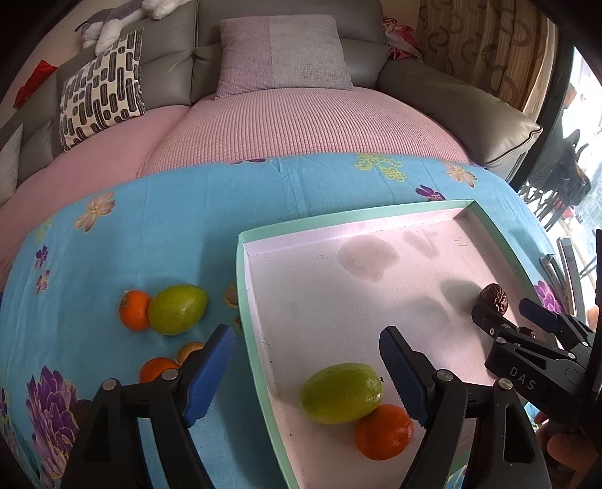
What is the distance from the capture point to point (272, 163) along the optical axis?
0.925ft

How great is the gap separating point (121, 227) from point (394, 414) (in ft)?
1.069

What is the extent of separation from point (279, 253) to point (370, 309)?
0.301 ft

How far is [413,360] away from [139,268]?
0.239m

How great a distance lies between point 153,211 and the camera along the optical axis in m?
0.229

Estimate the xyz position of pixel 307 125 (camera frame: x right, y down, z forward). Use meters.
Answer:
(0.005, -0.252, 0.360)

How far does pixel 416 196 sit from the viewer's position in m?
0.265

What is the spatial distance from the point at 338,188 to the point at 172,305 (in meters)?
0.214

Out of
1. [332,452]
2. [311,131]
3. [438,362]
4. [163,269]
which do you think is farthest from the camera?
[311,131]

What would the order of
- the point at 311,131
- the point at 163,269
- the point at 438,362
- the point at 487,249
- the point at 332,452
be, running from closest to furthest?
the point at 332,452
the point at 438,362
the point at 163,269
the point at 487,249
the point at 311,131

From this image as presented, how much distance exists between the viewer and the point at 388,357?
97 millimetres

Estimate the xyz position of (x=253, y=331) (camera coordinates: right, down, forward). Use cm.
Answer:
(-3.3, 4.2, 13.9)

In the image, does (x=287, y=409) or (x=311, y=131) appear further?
(x=311, y=131)

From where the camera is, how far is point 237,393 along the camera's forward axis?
139 mm

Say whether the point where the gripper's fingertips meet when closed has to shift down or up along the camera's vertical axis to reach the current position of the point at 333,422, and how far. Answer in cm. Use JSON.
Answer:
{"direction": "down", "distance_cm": 5.6}

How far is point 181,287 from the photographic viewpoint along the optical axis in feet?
0.513

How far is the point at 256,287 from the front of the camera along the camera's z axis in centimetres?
18.4

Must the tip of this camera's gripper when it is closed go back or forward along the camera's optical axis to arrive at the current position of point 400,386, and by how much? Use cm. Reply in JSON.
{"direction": "back", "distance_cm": 5.0}

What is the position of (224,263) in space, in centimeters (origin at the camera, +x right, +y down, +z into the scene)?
(-7.3, -0.2, 19.9)

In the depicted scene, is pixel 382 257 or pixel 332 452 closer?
pixel 332 452

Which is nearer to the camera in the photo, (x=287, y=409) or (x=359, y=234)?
(x=287, y=409)

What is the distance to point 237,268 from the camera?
0.525 feet

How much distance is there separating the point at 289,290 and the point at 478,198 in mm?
336

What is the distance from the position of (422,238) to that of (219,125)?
40.1 cm

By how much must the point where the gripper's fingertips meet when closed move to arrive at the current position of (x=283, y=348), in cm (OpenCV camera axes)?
(-1.5, 2.5, 2.8)

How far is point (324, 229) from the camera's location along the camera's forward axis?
0.204m

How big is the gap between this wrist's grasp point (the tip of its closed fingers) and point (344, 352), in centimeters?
4.9
